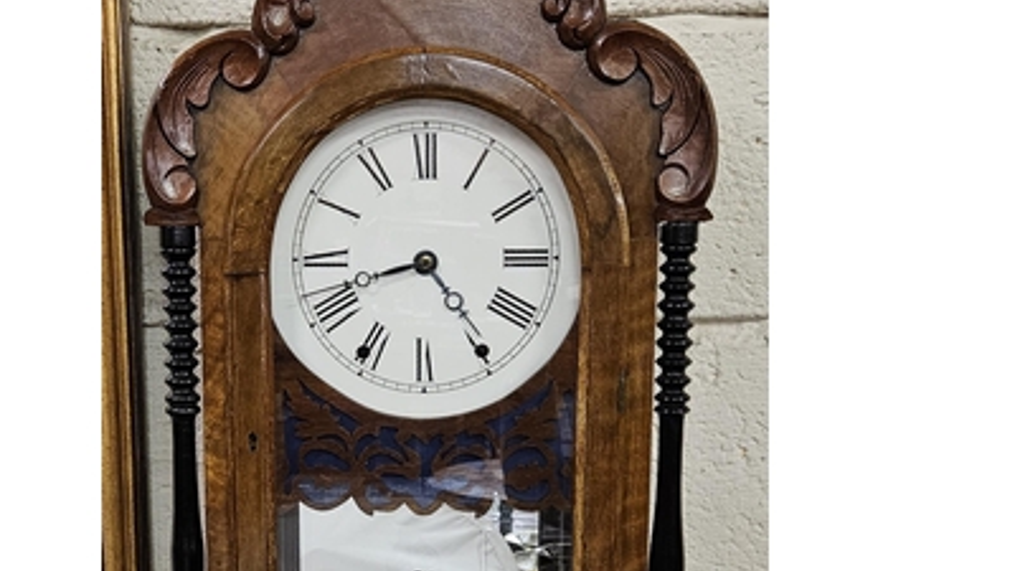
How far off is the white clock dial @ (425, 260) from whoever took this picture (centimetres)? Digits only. 113.6
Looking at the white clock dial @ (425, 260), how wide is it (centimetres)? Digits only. 21.9
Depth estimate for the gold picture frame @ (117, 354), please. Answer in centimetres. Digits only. 126.4
